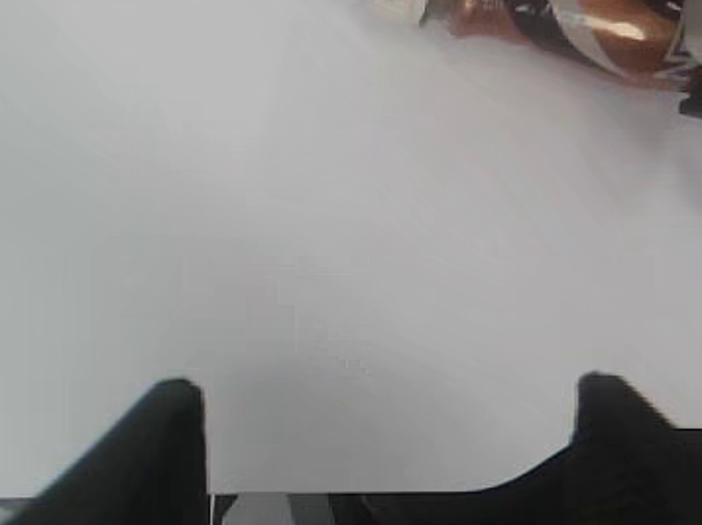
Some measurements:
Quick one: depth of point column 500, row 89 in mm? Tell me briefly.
Approximately 349mm.
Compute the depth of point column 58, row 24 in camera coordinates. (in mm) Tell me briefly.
Its depth is about 324mm.
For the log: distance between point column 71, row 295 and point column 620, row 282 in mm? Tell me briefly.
The distance is about 200mm.
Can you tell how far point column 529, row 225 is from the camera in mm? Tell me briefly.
Approximately 358mm.
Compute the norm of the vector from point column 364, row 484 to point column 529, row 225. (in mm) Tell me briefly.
Just about 113mm.
